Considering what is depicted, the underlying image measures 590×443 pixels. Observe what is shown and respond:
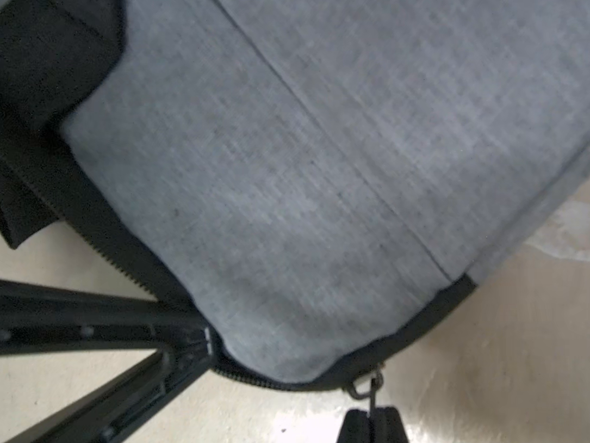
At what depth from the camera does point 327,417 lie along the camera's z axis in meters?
0.13

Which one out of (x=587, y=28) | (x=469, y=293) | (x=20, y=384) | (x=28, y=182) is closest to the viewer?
(x=587, y=28)

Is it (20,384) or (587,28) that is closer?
(587,28)

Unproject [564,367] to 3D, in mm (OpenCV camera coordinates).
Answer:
(83, 42, 98)

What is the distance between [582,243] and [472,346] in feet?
0.15

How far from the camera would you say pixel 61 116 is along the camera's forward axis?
14.3 centimetres

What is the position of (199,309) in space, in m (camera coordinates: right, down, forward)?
(-0.030, 0.028, 0.132)

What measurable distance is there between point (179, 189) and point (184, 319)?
0.04 metres

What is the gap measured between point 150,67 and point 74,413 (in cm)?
9.7

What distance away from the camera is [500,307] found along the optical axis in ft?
0.35

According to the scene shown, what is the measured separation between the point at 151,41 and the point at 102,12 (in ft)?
0.05

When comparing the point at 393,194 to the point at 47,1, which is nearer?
the point at 393,194

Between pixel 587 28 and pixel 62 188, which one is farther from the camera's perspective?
pixel 62 188

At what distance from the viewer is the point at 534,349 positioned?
0.334ft

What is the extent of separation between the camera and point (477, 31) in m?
0.09

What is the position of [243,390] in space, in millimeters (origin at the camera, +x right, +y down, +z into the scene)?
(-18, 61, 149)

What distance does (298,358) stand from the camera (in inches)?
5.07

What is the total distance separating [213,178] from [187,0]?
0.173 feet

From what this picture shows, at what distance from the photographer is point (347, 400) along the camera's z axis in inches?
5.12

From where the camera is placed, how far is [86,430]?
0.11 m

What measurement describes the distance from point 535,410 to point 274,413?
9.3 centimetres

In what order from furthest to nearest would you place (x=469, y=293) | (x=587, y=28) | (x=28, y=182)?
(x=28, y=182), (x=469, y=293), (x=587, y=28)

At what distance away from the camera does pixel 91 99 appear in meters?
0.14
